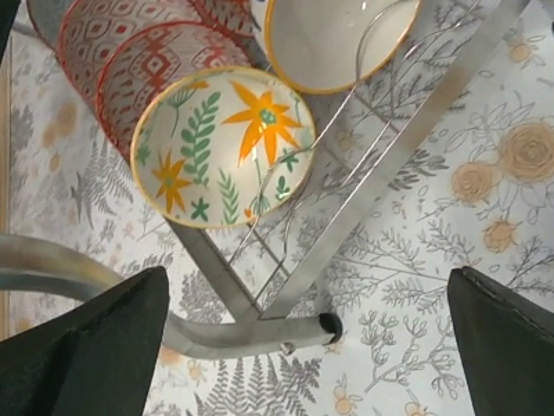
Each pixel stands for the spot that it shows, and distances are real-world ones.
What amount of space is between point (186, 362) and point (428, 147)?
29.3 cm

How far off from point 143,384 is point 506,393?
0.080 meters

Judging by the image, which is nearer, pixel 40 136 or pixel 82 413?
pixel 82 413

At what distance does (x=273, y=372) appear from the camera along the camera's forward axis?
44.0 cm

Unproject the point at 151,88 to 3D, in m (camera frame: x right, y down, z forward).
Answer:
(-0.083, -0.080, 0.364)

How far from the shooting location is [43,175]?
2.250ft

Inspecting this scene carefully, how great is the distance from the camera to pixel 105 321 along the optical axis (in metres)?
0.105

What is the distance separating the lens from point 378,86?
40.0 centimetres

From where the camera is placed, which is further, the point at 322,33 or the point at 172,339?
the point at 322,33

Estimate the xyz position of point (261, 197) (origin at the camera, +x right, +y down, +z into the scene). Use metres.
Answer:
(-0.011, -0.008, 0.401)

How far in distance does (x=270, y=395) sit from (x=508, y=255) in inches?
8.66

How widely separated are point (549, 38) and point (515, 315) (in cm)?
28.9

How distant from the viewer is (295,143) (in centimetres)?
38.6

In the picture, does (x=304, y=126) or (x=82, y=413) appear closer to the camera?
(x=82, y=413)

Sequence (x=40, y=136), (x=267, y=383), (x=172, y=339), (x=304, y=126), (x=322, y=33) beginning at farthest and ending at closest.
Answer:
(x=40, y=136) → (x=267, y=383) → (x=304, y=126) → (x=322, y=33) → (x=172, y=339)

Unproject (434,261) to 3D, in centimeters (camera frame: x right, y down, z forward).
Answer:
(10.7, 3.6, 36.3)

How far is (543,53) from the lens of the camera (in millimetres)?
328

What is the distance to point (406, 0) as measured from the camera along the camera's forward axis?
13.16 inches

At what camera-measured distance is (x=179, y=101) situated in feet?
1.203

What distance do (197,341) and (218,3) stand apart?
0.740 ft

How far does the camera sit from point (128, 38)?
1.226 ft

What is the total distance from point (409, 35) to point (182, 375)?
35.2 centimetres

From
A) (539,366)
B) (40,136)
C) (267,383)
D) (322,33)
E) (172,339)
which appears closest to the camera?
(539,366)
